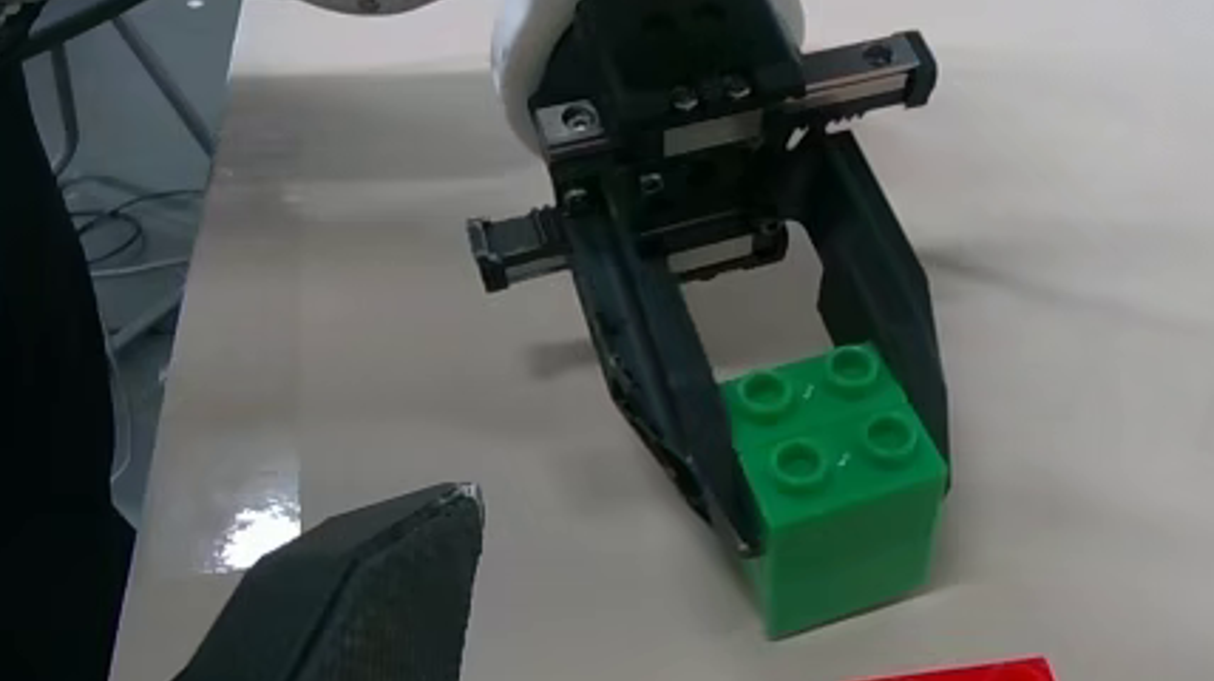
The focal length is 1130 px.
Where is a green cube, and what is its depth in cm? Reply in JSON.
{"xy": [843, 466], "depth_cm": 18.0}
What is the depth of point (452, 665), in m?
0.093
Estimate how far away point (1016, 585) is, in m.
0.206
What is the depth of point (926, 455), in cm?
18.2
